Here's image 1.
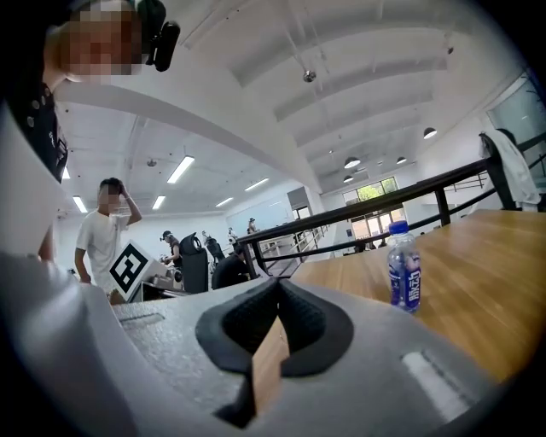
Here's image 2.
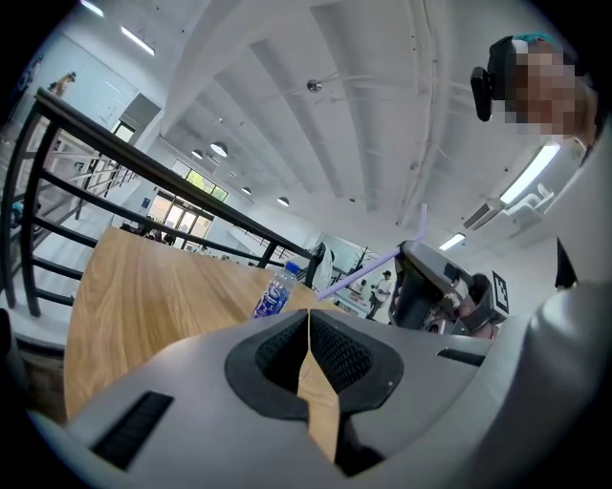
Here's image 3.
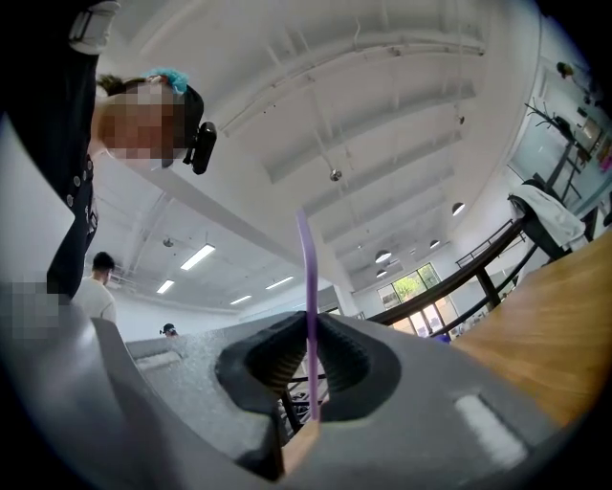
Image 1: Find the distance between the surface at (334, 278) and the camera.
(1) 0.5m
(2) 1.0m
1
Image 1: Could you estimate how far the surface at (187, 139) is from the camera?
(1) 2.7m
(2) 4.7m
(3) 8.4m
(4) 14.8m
1
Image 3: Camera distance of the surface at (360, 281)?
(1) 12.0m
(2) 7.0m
2
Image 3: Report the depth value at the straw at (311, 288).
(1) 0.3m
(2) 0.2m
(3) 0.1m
3
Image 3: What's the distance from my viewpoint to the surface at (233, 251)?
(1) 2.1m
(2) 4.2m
2
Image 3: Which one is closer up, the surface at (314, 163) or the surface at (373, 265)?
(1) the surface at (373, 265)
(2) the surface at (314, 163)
2
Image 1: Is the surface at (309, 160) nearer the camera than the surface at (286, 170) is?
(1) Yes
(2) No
2
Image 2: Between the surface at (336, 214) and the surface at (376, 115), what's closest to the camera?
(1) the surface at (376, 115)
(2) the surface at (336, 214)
1
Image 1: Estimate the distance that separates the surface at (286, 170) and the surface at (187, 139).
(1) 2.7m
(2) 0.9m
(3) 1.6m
1
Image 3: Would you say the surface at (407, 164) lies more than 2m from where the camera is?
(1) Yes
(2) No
1
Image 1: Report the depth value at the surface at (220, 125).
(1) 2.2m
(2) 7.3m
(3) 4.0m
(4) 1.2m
4
